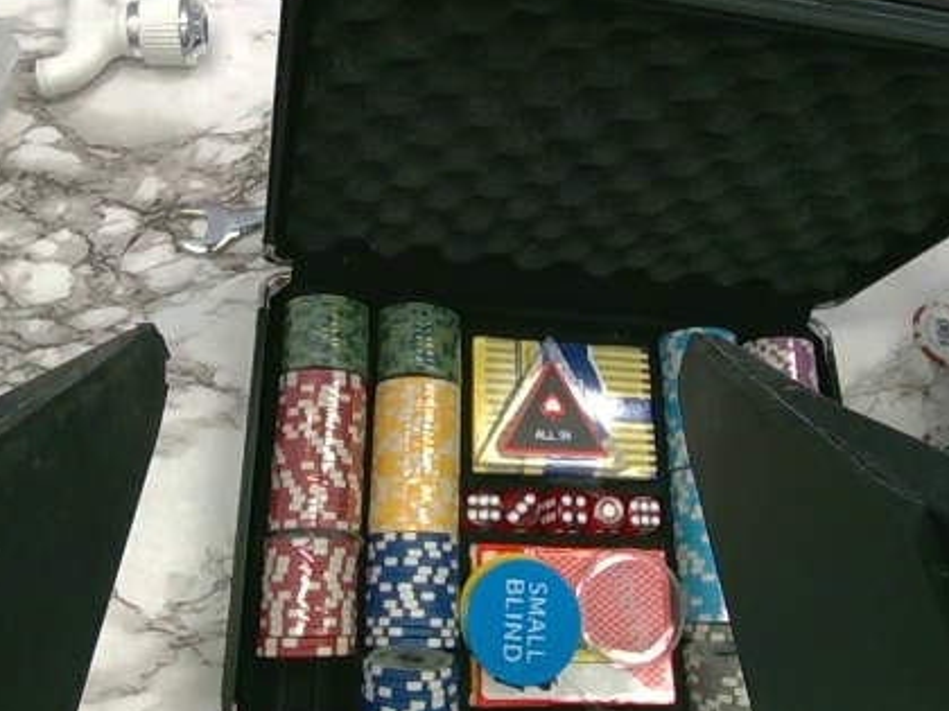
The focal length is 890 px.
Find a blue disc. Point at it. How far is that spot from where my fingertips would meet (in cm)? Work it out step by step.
Where the fingertips would meet: pixel (420, 357), depth ≈ 14.9 cm
Blue disc: pixel (525, 619), depth ≈ 37.2 cm
Forward = object depth - fingertip depth = 37.2 - 14.9 = 22.3 cm
Right of the fingertips ≈ 3.5 cm
Down from the fingertips ≈ 13.9 cm
Total distance = sqrt(forward^2 + right^2 + down^2) = sqrt(22.3^2 + 3.5^2 + 13.9^2) = 26.5 cm
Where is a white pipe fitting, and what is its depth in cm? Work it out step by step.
Location: (159, 30)
Edge pixels: (68, 5), (204, 48)
Apparent size = sqrt((204 - 68)^2 + (48 - 5)^2) = 143 px
Physical size ≈ 7.4 cm
Distance from the camera = focal length * physical size / apparent size = 890 * 7.4 / 143 = 46.1 cm
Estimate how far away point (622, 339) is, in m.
0.447
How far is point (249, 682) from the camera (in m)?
0.351
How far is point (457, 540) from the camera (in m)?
0.381
